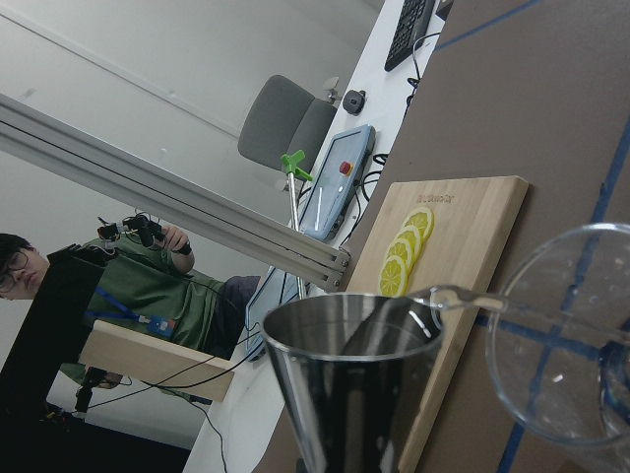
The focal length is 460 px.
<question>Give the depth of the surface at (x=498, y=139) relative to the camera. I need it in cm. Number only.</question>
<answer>50.9</answer>
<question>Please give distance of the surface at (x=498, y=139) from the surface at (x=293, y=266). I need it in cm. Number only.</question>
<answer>32.1</answer>
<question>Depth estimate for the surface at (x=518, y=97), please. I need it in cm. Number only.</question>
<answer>51.0</answer>
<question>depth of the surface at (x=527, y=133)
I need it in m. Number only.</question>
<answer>0.473</answer>
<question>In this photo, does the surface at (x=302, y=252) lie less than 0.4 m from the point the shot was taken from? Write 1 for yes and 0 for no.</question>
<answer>0</answer>
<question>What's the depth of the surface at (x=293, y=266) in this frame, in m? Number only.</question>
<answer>0.668</answer>
